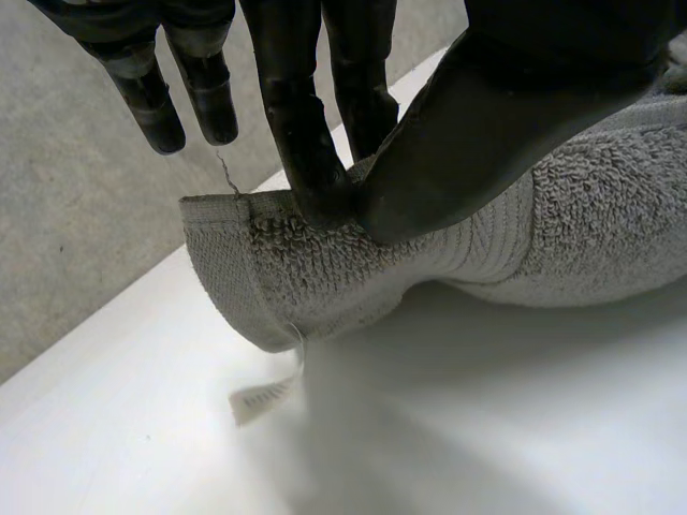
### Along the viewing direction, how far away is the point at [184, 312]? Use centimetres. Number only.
46.9

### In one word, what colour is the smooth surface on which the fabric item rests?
White

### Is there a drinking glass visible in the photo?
No, there is no drinking glass visible.

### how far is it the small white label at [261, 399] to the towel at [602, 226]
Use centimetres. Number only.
22.8

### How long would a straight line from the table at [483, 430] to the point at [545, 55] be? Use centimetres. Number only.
17.3

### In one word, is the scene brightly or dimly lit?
Brightly

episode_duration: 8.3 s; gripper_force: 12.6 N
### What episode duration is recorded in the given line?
8.3 s

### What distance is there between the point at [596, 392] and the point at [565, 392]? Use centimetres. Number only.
1.2

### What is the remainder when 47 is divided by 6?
The remainder is 5

